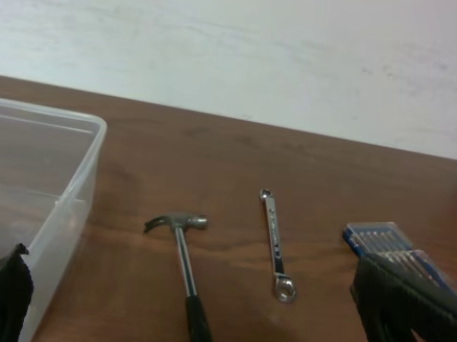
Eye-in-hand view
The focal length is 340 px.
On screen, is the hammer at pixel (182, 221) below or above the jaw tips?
above

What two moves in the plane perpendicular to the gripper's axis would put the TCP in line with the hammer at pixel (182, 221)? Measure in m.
left by 0.009 m, down by 0.139 m

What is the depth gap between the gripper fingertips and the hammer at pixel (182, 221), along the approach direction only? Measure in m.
0.226 m

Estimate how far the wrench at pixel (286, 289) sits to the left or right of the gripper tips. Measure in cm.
right by 8.9 cm

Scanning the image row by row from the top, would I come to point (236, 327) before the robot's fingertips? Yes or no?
no

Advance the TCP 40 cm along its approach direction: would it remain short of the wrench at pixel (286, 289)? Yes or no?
no

